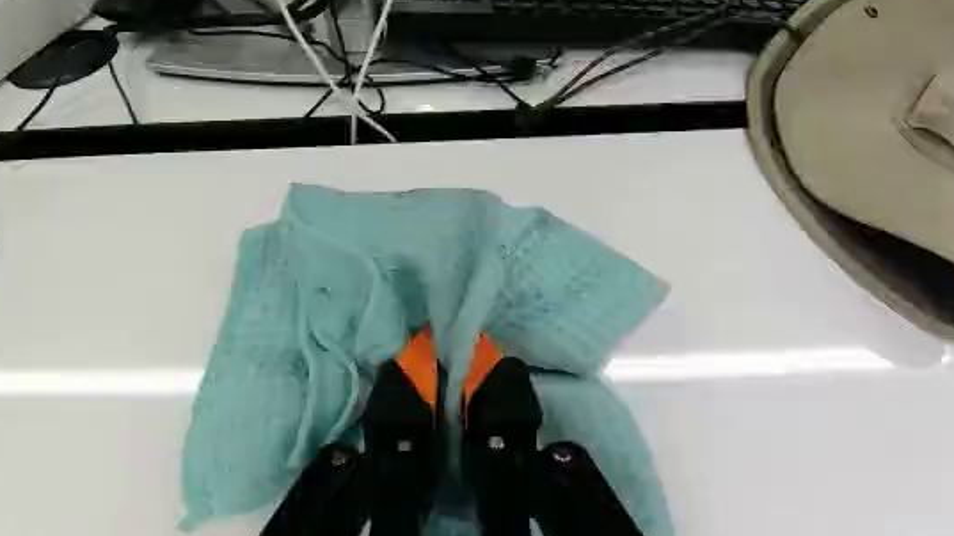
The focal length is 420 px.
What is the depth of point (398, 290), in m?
0.187
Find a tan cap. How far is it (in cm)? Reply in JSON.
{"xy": [874, 109], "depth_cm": 29.3}
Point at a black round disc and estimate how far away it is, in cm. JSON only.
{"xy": [71, 55], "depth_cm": 35.2}
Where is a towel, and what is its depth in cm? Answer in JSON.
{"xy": [341, 277], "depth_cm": 19.4}
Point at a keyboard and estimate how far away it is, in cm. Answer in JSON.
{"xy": [494, 2], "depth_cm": 33.7}
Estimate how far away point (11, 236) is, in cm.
25.4
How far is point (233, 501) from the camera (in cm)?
16.8
